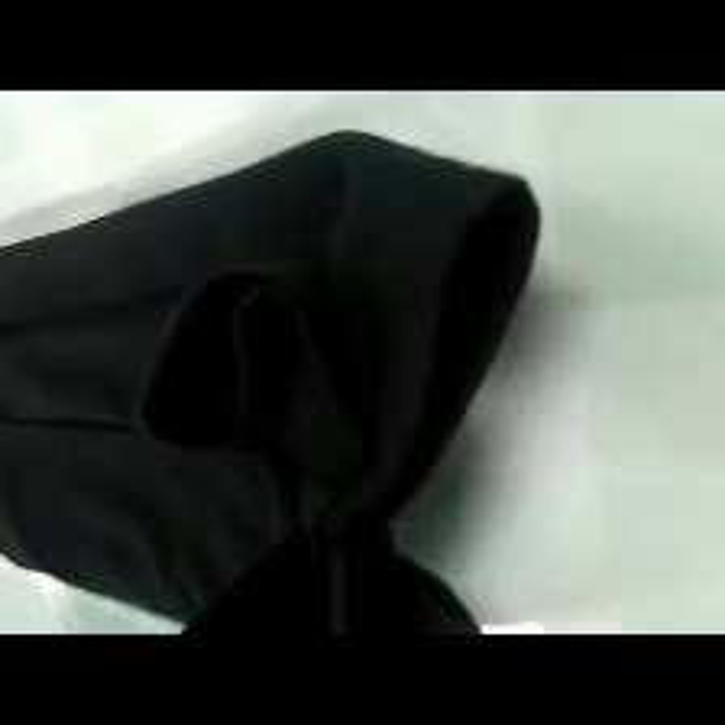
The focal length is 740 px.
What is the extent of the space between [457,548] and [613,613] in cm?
4.3

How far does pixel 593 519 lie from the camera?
17.2cm

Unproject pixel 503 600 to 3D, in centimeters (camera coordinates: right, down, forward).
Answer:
(5.1, 5.4, 20.1)

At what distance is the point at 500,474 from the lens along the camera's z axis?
0.185 meters

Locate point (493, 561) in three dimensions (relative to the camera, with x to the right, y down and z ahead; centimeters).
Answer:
(4.8, 4.2, 19.8)

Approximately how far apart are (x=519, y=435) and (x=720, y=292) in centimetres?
5.7

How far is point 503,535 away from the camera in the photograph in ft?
0.631

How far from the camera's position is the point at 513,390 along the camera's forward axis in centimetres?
17.3

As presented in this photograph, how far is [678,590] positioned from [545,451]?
0.041m

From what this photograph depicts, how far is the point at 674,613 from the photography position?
0.167m

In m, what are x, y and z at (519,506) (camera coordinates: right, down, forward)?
(0.051, 0.026, 0.185)

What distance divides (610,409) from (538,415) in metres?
0.017

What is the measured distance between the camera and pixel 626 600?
175 millimetres

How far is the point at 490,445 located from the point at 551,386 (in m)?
0.025

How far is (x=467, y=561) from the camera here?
20.5cm

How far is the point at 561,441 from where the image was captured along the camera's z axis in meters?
0.169

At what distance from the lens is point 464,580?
0.684 ft

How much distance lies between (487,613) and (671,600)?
0.054 m
